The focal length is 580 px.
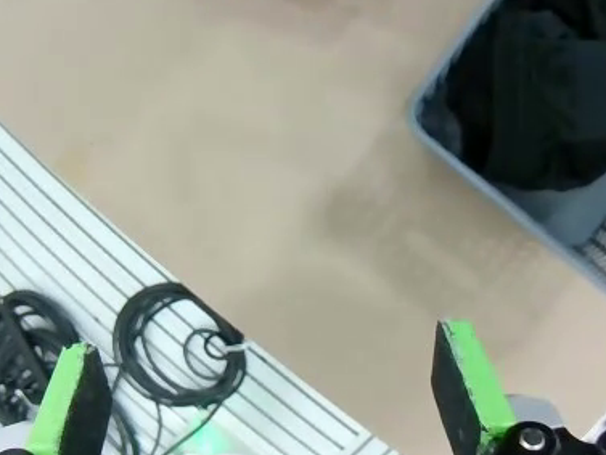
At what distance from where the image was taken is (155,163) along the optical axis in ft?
1.863

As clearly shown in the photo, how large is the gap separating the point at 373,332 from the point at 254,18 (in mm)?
321

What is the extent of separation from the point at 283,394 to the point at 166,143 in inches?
14.23

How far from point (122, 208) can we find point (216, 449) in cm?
37.7

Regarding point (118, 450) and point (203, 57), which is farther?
point (118, 450)

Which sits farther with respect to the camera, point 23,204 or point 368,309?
point 23,204

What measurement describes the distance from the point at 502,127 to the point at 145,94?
343 millimetres

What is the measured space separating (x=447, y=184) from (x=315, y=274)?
150 millimetres

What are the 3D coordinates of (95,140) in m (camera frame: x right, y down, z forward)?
(-0.214, -0.088, 0.575)

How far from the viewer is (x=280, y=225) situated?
557 millimetres

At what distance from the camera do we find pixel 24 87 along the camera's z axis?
1.905 ft

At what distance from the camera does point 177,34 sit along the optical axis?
54.5 cm

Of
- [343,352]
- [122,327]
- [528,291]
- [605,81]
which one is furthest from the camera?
[122,327]

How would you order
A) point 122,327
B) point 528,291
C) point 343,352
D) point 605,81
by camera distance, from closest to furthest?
point 605,81 < point 528,291 < point 343,352 < point 122,327

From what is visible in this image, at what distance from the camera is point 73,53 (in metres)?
0.566

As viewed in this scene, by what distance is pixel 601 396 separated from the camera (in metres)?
0.530

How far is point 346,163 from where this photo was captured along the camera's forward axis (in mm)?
538

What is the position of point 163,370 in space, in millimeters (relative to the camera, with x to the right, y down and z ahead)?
(-187, 194, 758)

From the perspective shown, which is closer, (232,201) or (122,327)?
(232,201)

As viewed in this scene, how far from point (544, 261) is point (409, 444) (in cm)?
23.0

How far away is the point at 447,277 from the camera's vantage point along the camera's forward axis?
21.20 inches

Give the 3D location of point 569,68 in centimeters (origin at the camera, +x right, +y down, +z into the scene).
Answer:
(17.9, -10.4, 35.3)

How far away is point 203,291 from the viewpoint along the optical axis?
57.8 cm
